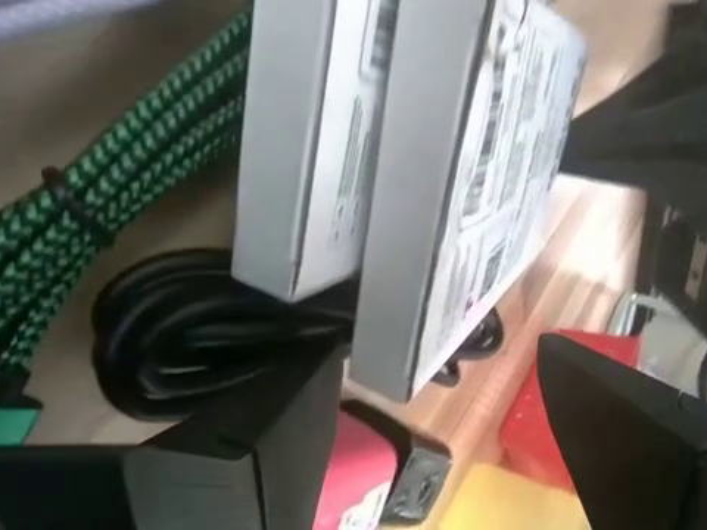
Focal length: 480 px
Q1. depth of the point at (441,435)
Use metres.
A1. 0.237m

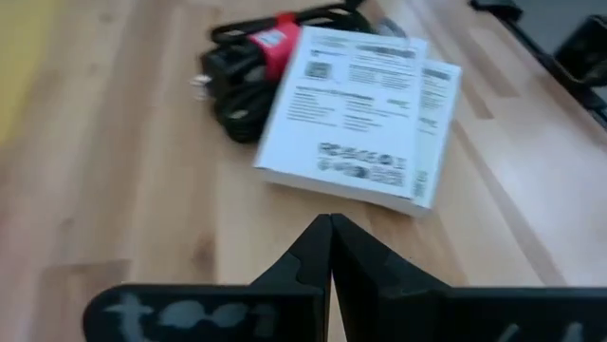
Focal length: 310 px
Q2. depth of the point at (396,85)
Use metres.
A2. 0.187m

